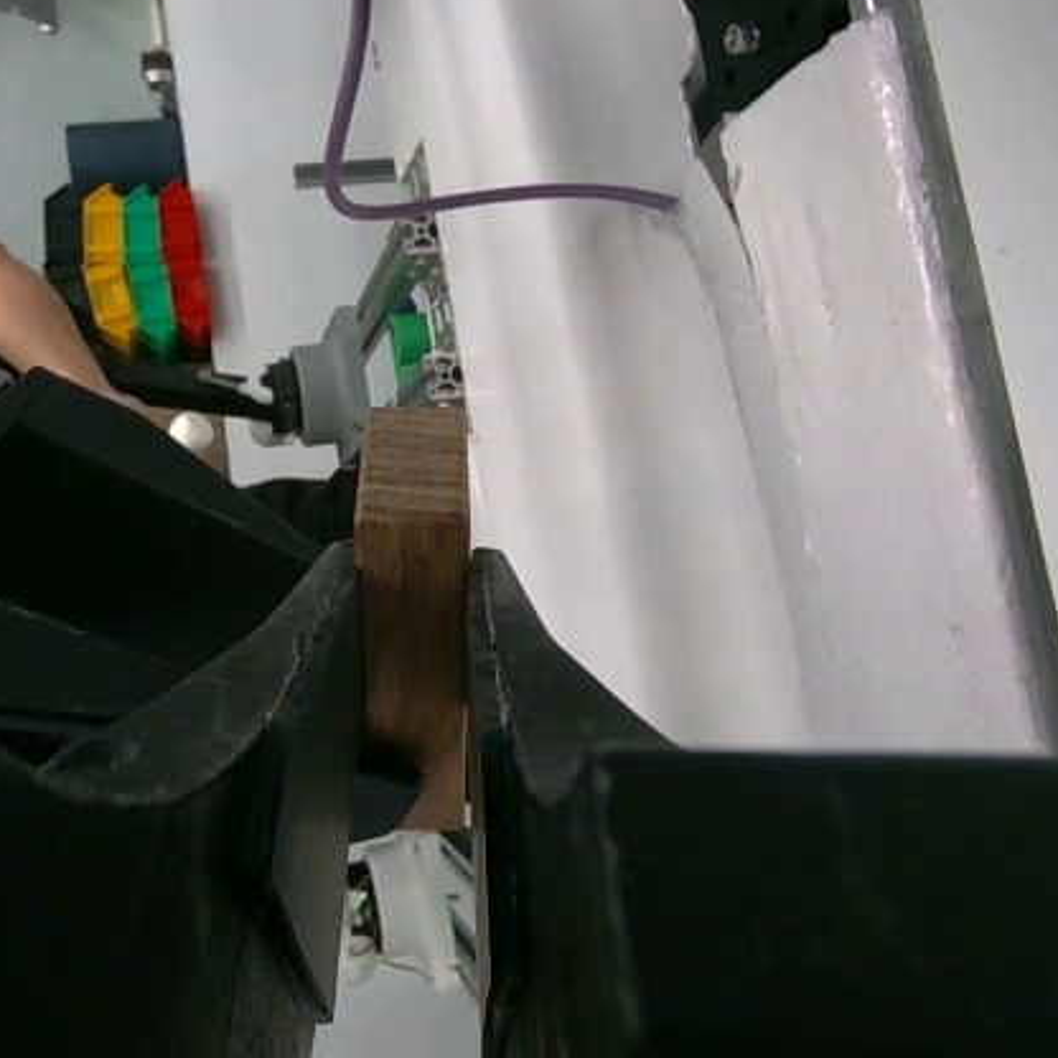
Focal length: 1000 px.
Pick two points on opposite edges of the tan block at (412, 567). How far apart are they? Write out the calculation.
Physical size: about 6.2 cm
Edges: (412, 408), (412, 827)
Size in the image = 827 - 408 = 419 px
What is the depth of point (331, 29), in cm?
233.9
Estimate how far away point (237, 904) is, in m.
0.065
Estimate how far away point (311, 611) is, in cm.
11.2
